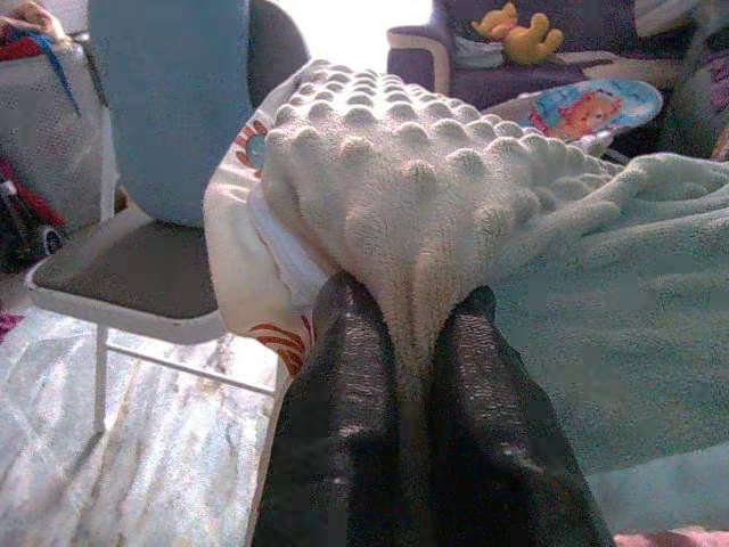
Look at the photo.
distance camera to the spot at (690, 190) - 13.2 cm.
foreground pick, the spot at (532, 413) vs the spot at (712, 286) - The spot at (532, 413).
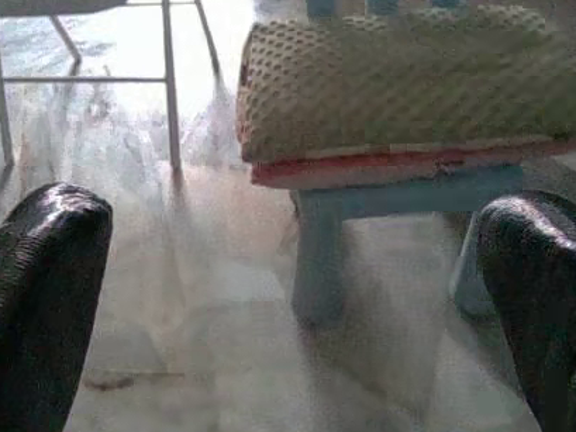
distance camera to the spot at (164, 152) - 125.9 cm.
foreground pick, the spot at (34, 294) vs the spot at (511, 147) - The spot at (34, 294).
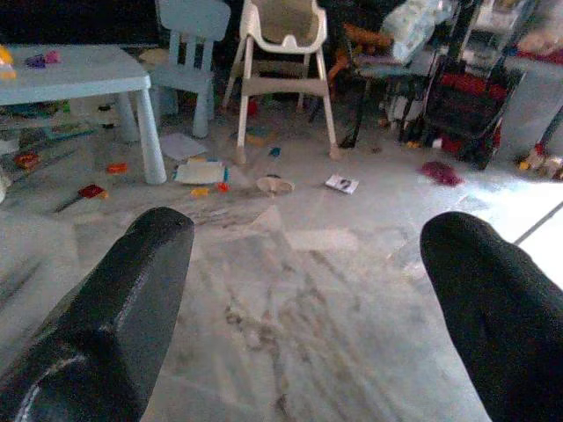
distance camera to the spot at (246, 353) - 94.1 cm.
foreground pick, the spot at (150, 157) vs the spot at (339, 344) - The spot at (339, 344).
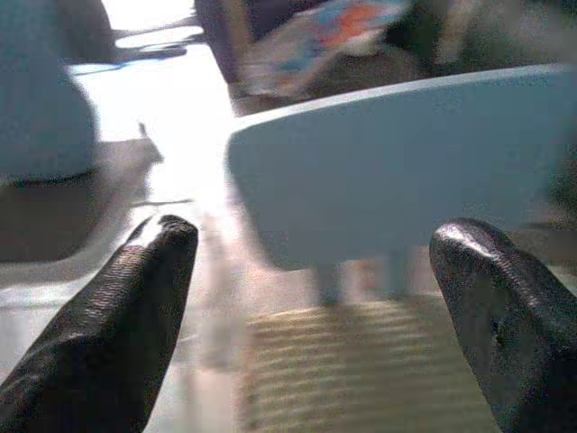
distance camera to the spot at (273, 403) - 39.0 cm.
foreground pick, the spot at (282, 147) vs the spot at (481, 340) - The spot at (481, 340).
